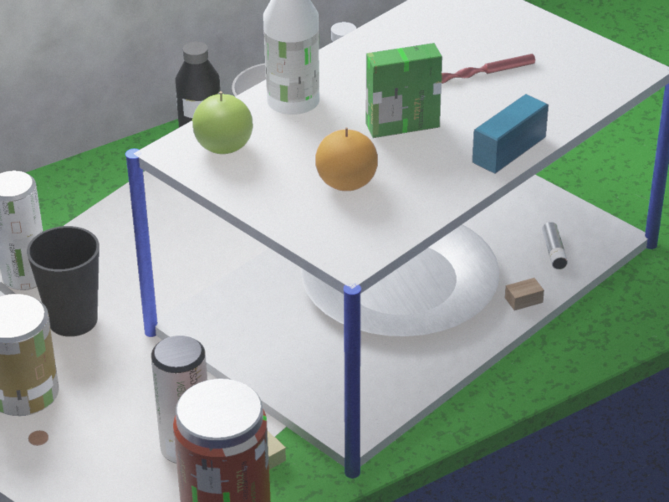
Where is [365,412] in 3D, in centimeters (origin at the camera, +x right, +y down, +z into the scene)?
(3.2, 16.6, 177.5)

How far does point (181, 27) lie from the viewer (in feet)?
7.605

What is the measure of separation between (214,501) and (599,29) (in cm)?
104.7

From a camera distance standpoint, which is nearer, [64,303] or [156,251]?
[64,303]

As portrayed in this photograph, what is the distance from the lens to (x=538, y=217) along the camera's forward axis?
2.024m

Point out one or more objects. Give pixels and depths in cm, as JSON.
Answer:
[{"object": "can", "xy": [17, 227], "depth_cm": 188.9}, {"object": "jar", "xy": [222, 443], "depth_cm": 156.6}]

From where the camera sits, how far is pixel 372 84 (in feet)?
5.636

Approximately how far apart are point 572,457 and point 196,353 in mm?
1339

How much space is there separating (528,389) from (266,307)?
0.997 ft

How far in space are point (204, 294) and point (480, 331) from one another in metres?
0.310

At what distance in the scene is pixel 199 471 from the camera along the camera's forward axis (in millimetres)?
1590

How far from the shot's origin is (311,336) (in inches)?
73.43

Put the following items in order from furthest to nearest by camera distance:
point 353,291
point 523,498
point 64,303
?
point 523,498, point 64,303, point 353,291

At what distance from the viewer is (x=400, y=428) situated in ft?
5.775

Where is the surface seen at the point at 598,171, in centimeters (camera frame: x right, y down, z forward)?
(32.4, -9.7, 211.7)

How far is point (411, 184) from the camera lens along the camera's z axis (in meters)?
1.697

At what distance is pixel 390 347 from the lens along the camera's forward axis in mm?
1851

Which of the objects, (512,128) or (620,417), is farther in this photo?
(620,417)
